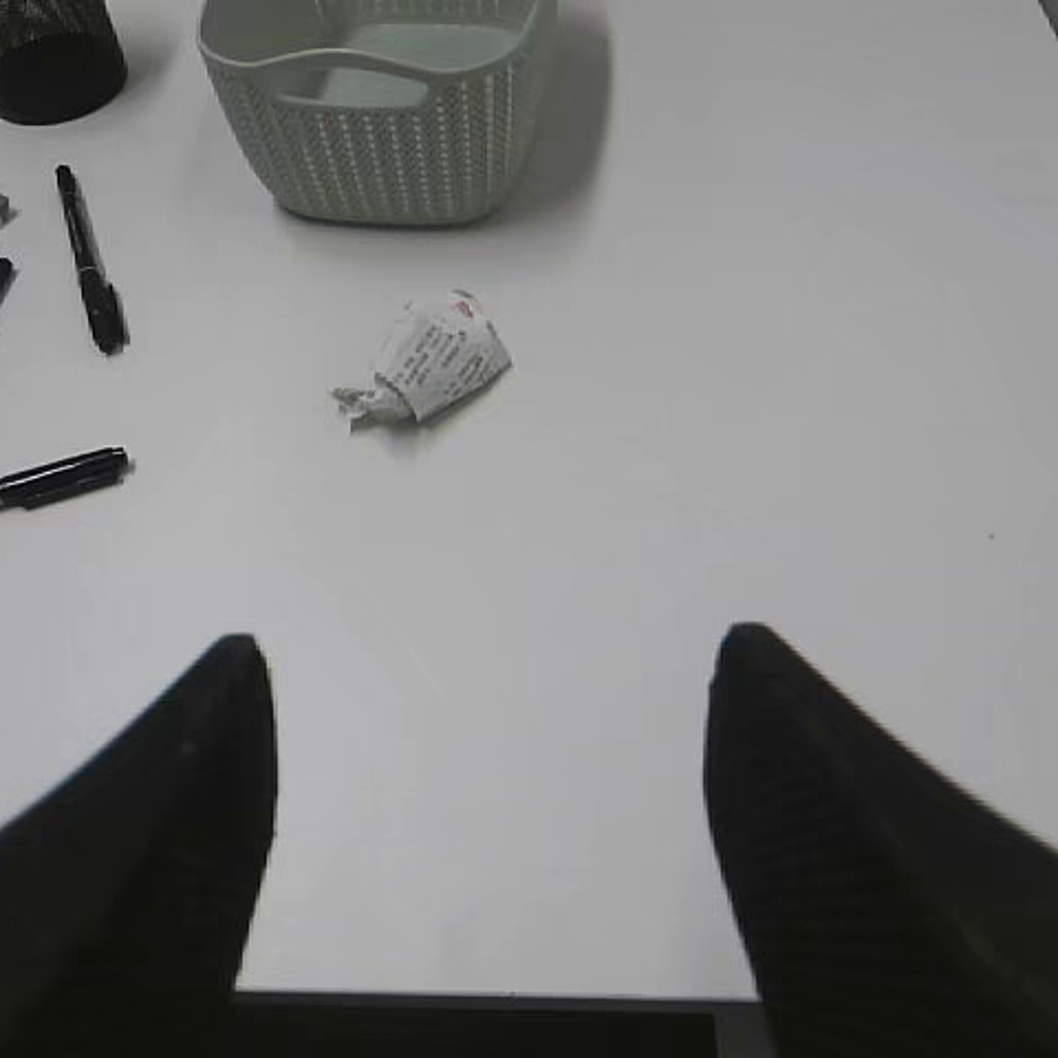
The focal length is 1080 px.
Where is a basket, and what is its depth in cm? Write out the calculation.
Pixel: (375, 111)
Edges: (225, 112), (536, 112)
Size in the image = 536 - 225 = 311 px
Actual size ≈ 13.6 cm
Distance from the camera = focal length * actual size / size in the image = 1080 * 13.6 / 311 = 47.2 cm
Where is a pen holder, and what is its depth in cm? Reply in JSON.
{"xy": [42, 56], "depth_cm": 56.3}
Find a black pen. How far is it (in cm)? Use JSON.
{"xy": [100, 298], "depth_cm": 48.5}
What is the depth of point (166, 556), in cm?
40.5
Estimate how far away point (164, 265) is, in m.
0.508
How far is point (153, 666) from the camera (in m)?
0.378
